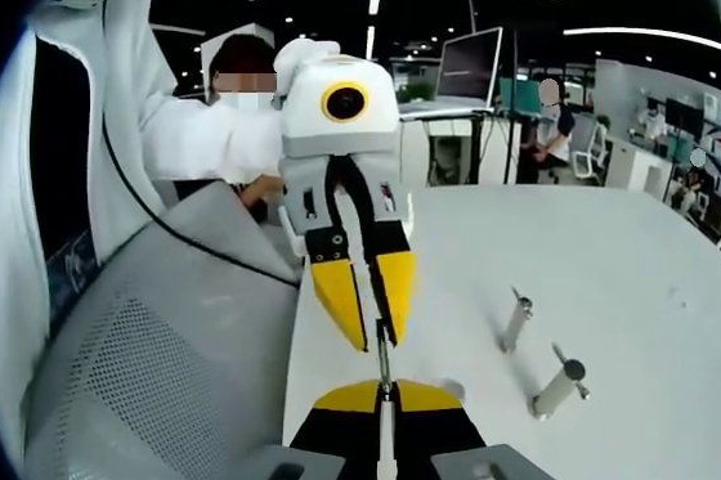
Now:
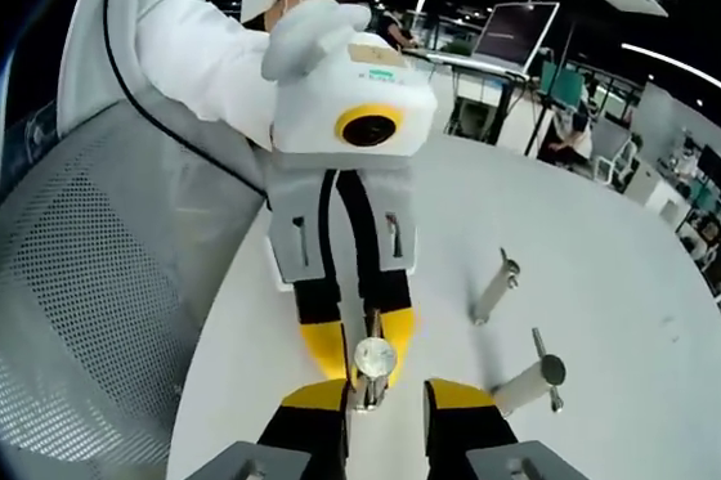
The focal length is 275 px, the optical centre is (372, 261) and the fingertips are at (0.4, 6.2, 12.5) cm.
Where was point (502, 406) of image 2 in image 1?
[543, 408]
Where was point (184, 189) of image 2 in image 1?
[230, 298]
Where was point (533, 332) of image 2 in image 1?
[553, 346]
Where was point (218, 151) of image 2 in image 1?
[247, 255]
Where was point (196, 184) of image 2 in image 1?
[238, 291]
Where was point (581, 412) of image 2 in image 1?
[610, 403]
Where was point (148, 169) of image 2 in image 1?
[193, 285]
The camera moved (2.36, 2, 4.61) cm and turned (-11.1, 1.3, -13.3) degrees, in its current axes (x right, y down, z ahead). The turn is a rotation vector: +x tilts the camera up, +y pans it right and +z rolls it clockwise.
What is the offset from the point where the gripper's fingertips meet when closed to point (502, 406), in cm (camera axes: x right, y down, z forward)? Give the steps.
Match in image 1: (543, 408)
Lens distortion: too large to triangulate
Depth by eye ≈ 14.6 cm
Right of the camera ≈ 8.4 cm
Down from the camera ≈ 9.4 cm
Offset = (right, down, depth) - fingertips = (8.4, 9.4, 14.6) - (0.4, 6.2, 12.5) = (8.0, 3.2, 2.1) cm
Is that point where the fingertips would close? no
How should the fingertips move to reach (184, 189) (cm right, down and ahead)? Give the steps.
Match in image 1: (230, 298)
Lens distortion: too large to triangulate
Depth by eye ≈ 21.1 cm
Right of the camera ≈ -18.0 cm
Down from the camera ≈ -6.9 cm
Offset = (right, down, depth) - fingertips = (-18.0, -6.9, 21.1) - (0.4, 6.2, 12.5) = (-18.4, -13.1, 8.6) cm
Is that point where the fingertips would close? no
